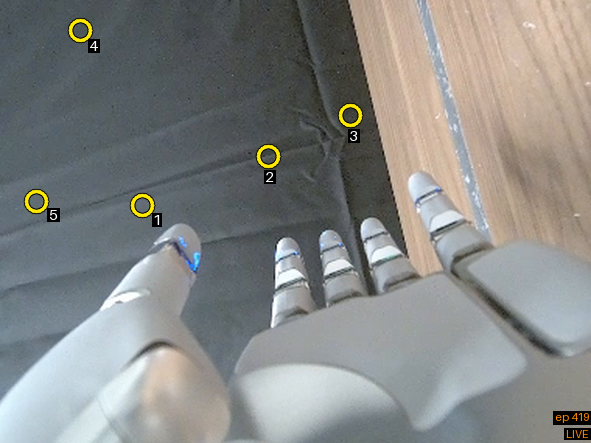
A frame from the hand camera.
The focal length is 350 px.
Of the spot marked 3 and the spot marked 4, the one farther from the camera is the spot marked 4.
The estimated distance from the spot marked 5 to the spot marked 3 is 534 mm.
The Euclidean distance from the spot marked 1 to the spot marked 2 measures 214 mm.
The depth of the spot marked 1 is 546 mm.
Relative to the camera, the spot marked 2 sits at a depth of 530 mm.
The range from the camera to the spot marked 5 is 574 mm.
